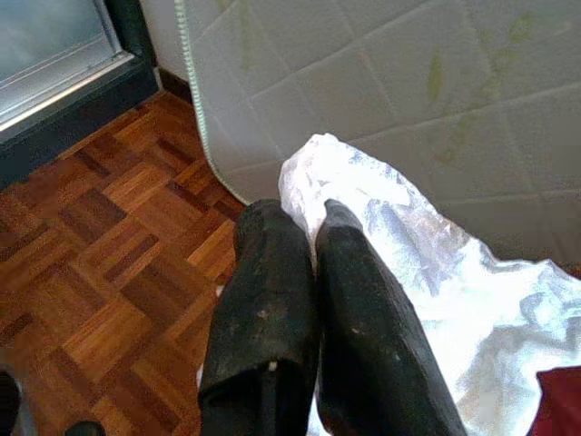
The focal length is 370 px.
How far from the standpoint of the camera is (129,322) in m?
0.64

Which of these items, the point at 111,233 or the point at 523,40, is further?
the point at 111,233

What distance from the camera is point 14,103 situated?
2.589ft

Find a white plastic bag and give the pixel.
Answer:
[426,273]

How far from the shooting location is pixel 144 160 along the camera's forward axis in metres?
0.85

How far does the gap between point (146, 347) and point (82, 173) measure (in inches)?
17.57

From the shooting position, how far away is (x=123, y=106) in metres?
0.92

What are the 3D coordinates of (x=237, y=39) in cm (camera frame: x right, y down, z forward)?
(-6.6, -21.8, 46.0)

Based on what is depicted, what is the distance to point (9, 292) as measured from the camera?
26.57 inches

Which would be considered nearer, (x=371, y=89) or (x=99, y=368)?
(x=371, y=89)

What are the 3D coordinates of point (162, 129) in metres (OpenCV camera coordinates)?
(-0.313, -0.205, 0.900)

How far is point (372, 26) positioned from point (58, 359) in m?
0.68

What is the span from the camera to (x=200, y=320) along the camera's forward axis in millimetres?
643

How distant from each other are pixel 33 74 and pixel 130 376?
0.68m

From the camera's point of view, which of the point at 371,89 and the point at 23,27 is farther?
the point at 23,27

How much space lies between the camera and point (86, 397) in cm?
57.6

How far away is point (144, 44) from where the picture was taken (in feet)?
2.89

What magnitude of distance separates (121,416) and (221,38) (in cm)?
57.4
